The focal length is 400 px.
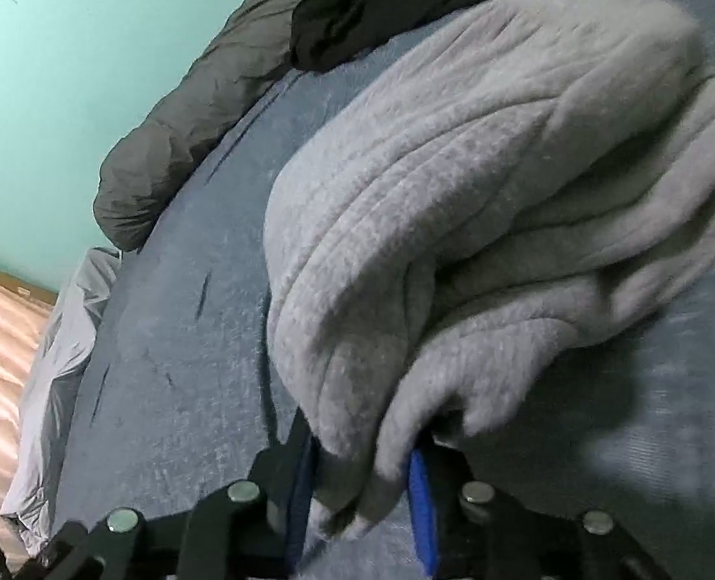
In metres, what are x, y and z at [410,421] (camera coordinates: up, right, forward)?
(-0.031, 0.013, 0.091)

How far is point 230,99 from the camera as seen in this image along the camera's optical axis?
79.6cm

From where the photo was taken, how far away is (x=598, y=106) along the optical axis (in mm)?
78

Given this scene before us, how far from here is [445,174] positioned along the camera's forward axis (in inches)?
3.29

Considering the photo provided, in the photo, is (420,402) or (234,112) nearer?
(420,402)

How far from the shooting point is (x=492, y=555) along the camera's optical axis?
0.054m

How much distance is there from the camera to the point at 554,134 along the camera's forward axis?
0.081m

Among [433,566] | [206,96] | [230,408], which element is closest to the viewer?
[433,566]

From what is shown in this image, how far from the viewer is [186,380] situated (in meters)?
0.391

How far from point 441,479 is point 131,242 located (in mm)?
1185

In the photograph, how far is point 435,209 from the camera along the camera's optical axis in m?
0.084

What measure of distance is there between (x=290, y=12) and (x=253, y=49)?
0.405 feet

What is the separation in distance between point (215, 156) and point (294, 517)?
89.3 centimetres

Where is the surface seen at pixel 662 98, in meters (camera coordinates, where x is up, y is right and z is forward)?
(0.054, 0.082, 0.077)

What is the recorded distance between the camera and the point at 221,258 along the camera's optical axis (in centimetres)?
46.9

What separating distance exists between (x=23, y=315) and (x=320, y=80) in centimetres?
182.6

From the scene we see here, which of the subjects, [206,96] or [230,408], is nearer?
[230,408]
